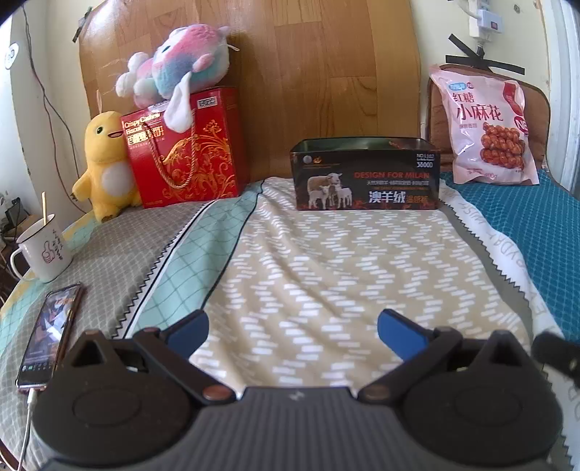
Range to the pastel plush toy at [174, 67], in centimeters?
That's 31.1 centimeters.
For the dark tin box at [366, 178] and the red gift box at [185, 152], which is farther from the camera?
The red gift box.
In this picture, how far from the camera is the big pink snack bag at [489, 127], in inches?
Around 14.0 inches.
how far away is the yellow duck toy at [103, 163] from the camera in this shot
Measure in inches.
I'd estimate 16.0 inches.
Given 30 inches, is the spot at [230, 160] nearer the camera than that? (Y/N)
Y
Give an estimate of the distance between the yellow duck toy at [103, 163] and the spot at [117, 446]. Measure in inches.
I'd say 21.4 inches.
